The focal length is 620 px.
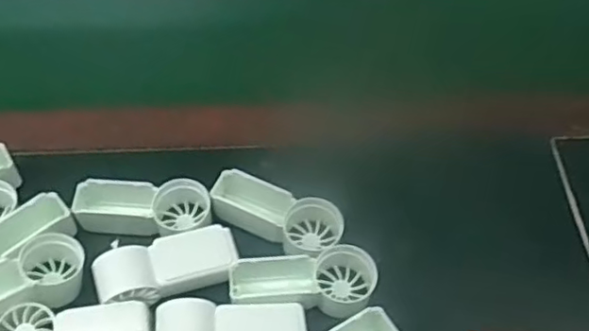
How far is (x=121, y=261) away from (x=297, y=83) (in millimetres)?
356

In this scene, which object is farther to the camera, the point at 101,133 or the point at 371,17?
the point at 371,17

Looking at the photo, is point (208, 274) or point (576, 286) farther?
point (576, 286)

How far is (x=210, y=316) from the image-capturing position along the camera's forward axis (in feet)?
1.246

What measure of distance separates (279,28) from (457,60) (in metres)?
0.193

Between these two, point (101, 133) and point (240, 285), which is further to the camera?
point (101, 133)

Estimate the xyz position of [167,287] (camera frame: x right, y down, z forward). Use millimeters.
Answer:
(-82, 79, 395)

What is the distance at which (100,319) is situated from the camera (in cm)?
37.5

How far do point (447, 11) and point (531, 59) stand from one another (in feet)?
0.341

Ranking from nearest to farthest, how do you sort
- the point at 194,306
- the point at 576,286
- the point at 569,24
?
1. the point at 194,306
2. the point at 576,286
3. the point at 569,24

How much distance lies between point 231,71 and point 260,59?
0.112ft

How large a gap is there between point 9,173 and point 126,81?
0.228 metres

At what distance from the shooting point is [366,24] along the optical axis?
69.9 cm

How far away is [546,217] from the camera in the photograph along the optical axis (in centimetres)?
47.0

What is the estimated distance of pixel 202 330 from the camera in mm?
374

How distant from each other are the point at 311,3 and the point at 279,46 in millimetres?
61

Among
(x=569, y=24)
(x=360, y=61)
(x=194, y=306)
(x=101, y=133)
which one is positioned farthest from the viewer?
(x=360, y=61)

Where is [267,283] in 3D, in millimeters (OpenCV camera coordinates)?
(-19, 80, 421)

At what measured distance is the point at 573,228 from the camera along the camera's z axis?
1.507 feet

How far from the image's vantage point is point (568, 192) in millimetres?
473

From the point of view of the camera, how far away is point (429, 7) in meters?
0.692

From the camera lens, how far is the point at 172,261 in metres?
0.403

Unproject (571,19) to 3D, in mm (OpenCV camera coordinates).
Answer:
(268, -142, 632)
